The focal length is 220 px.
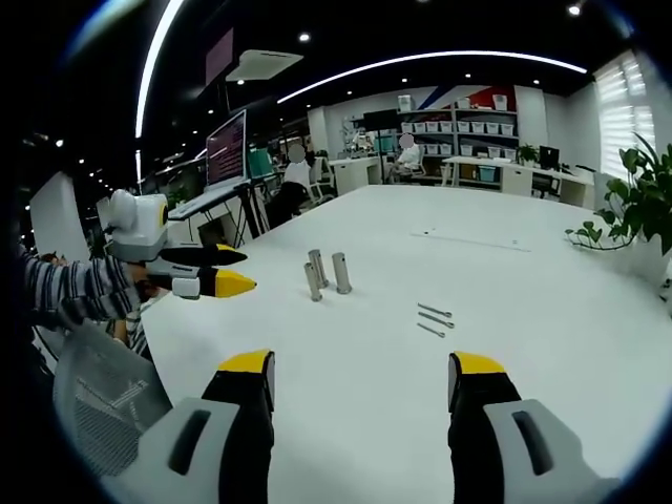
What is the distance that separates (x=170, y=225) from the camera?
1.406 m

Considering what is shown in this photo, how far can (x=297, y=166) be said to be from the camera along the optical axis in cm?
259.6

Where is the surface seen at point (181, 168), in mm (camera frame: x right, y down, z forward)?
(-4292, -2250, 4128)

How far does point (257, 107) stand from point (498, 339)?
6.992 ft

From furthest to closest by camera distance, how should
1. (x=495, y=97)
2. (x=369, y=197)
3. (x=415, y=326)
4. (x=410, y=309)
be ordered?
(x=495, y=97) > (x=369, y=197) > (x=410, y=309) > (x=415, y=326)

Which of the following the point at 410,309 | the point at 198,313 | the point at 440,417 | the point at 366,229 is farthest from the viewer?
the point at 366,229

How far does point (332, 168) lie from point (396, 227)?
347.2cm

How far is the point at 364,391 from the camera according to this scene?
198 millimetres

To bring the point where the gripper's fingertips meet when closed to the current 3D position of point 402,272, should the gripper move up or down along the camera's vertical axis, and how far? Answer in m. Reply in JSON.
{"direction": "up", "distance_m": 0.034}

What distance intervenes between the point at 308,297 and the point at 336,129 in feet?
21.498

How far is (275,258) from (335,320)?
0.891 feet

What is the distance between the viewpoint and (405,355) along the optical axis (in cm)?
23.2

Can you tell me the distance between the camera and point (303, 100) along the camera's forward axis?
16.582ft

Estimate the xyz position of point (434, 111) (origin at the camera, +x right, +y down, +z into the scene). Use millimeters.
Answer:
(2010, -3442, 4187)

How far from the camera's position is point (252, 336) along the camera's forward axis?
287 mm

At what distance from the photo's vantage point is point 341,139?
5722 millimetres

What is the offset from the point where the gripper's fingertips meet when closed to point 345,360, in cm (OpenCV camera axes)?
(-0.8, 5.8, 11.2)

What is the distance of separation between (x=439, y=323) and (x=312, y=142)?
6.763m

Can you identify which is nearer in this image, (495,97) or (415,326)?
(415,326)

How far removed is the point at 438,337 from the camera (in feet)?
0.803

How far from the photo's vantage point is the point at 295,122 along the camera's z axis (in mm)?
5702

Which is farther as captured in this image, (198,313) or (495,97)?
(495,97)

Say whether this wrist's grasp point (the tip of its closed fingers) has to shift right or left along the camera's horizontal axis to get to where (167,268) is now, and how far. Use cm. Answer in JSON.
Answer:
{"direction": "left", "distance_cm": 19.6}

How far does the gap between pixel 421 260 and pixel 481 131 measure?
510.5 centimetres

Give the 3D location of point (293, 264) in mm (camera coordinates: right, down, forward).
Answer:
(-122, 16, 475)

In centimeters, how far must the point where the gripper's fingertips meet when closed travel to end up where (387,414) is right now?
10.3
